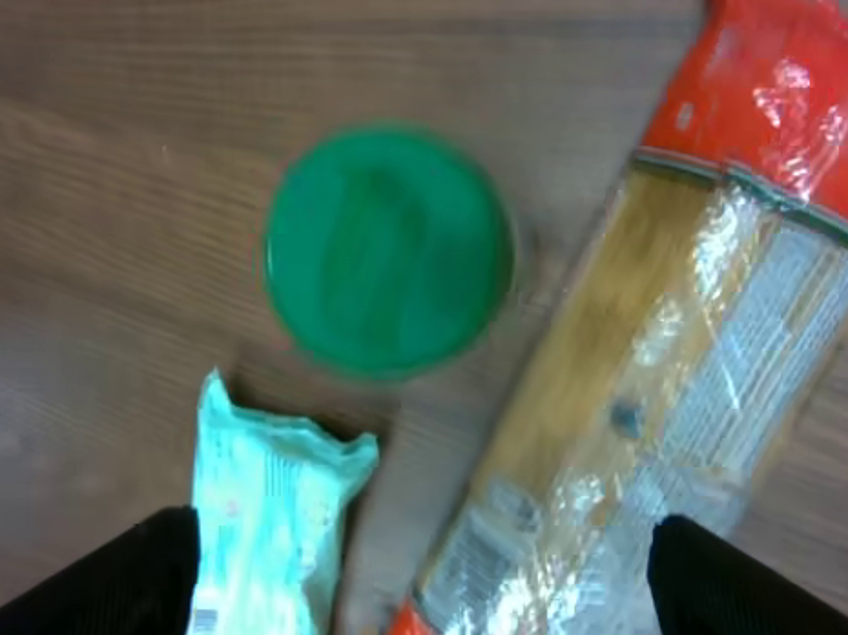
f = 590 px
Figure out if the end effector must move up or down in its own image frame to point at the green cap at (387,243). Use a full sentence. Aiming the end effector at the green cap at (387,243) requires, in the camera image, a move up.
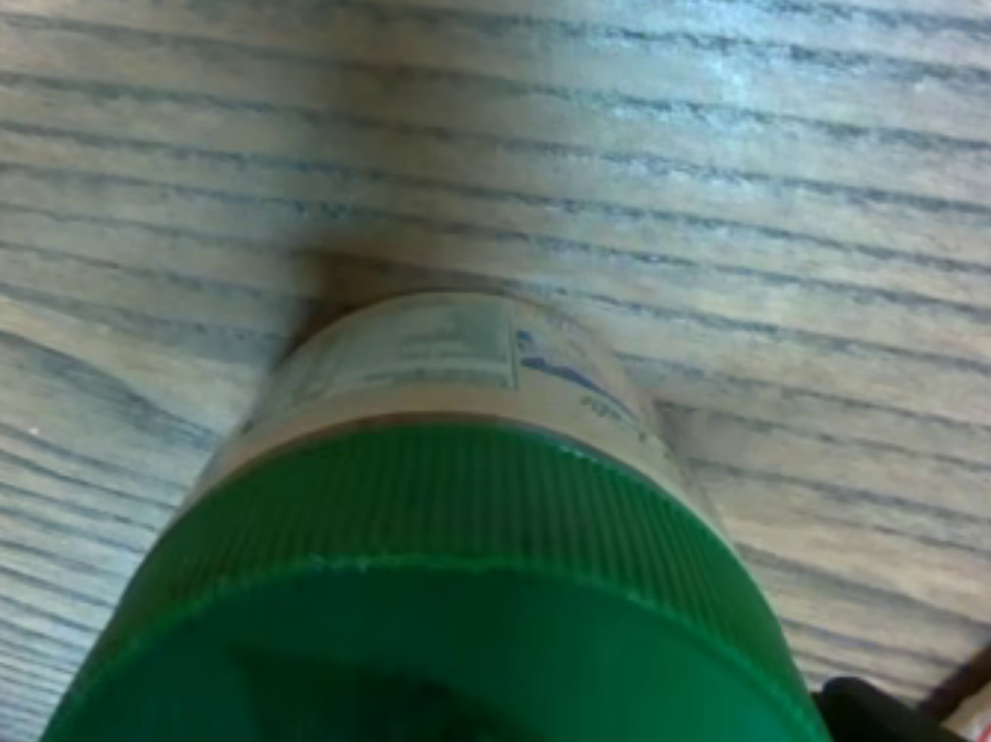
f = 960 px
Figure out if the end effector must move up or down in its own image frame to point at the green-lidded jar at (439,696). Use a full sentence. Aiming the end effector at the green-lidded jar at (439,696) requires, in the camera image, a move up.
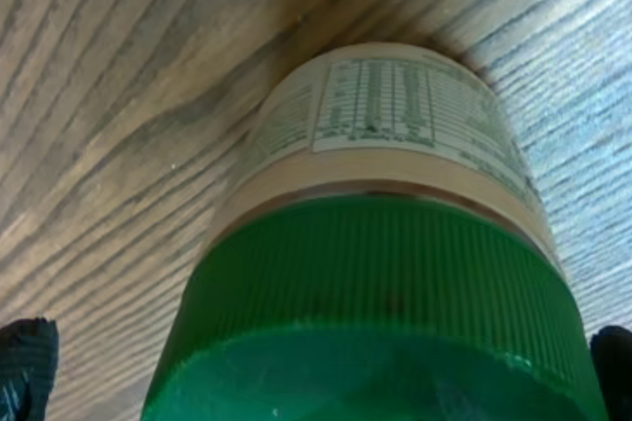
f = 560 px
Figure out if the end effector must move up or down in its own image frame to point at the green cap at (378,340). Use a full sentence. Aiming the end effector at the green cap at (378,340) requires, in the camera image, a move up.
